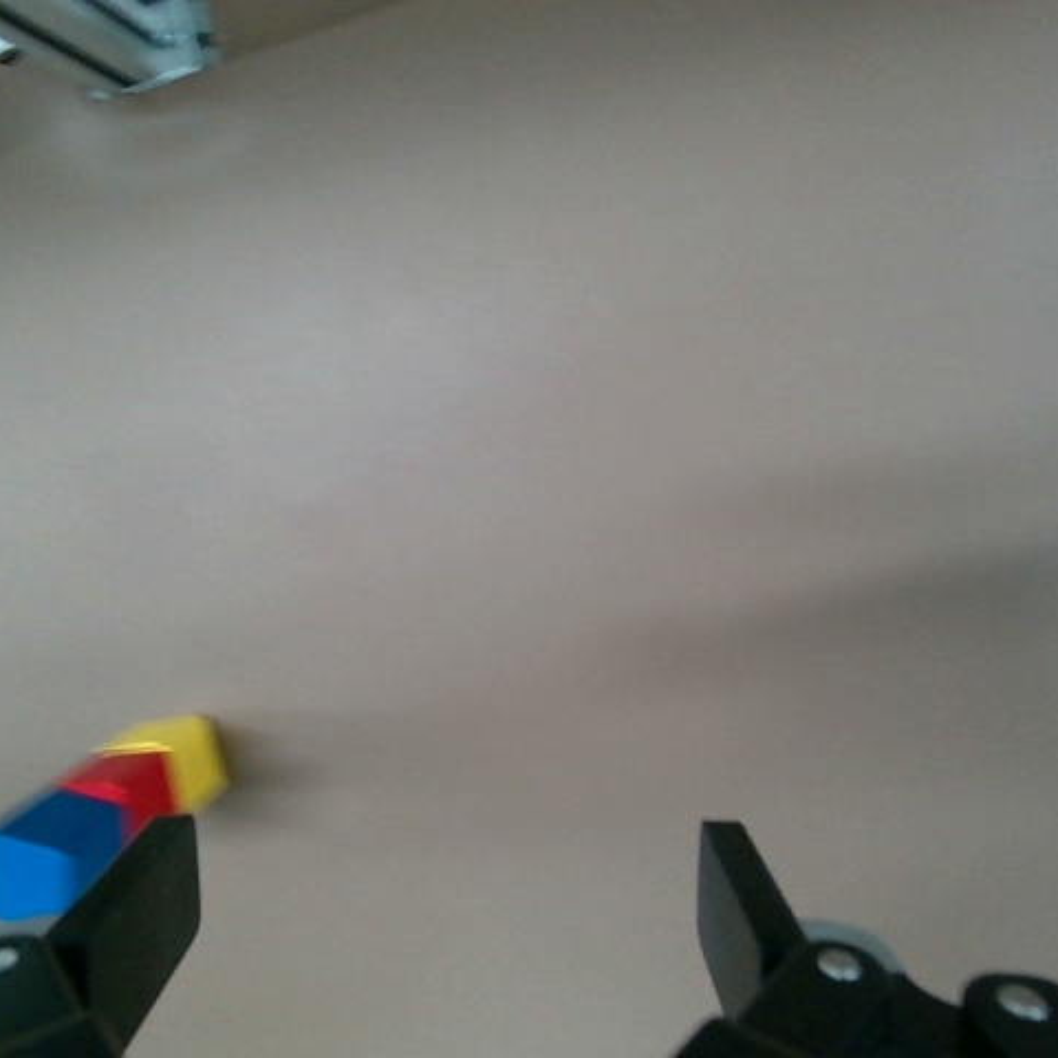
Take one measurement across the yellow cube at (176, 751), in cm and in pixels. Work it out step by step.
Actual size ~ 6.9 cm
Opposite edges: (139, 724), (224, 787)
Apparent size = sqrt((224 - 139)**2 + (787 - 724)**2) = 106 px
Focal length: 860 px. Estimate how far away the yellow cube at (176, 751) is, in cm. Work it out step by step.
Distance from the camera = focal length * actual size / apparent size = 860 * 6.9 / 106 = 56.0 cm
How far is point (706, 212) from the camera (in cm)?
45.5
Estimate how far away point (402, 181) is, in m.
0.479
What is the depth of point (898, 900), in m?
0.505
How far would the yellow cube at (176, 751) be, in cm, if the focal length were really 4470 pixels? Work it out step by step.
Distance from the camera = focal length * actual size / apparent size = 4470 * 6.9 / 106 = 291.0 cm
